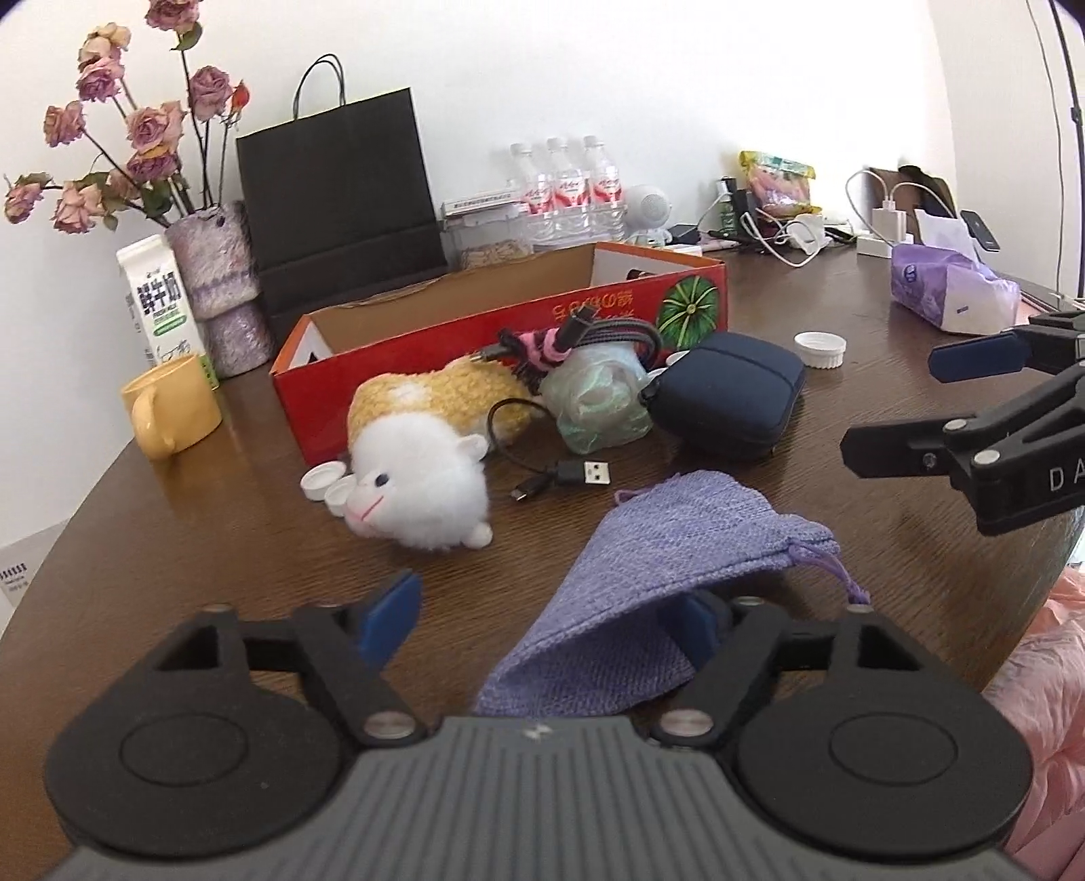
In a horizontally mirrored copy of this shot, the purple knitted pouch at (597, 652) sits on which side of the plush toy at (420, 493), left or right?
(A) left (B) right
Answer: A
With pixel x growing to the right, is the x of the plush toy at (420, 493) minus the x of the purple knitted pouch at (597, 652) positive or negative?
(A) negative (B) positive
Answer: A
